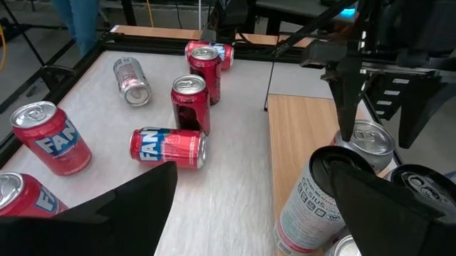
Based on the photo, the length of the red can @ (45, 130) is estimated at 5.0 in.
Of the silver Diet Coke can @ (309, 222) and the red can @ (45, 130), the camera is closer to the silver Diet Coke can.
